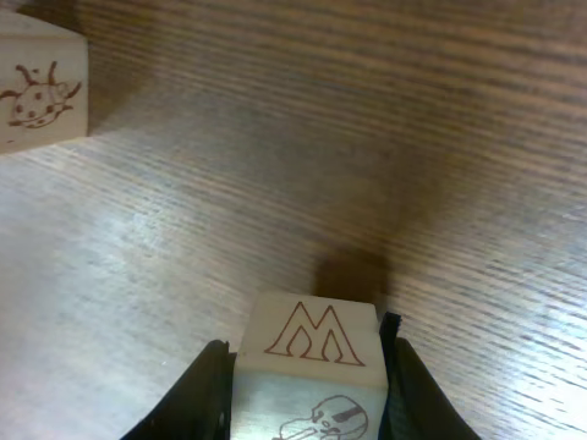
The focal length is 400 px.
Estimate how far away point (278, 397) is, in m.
0.078
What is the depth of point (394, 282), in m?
0.102
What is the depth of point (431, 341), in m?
0.104
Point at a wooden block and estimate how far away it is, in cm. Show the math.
Pixel: (311, 385)
Endpoints: (235, 366), (384, 366)
Size in the image = 384 - 235 = 149 px
Physical size ≈ 2.9 cm
Distance from the camera = focal length · physical size / size in the image = 400 · 2.9 / 149 = 7.8 cm
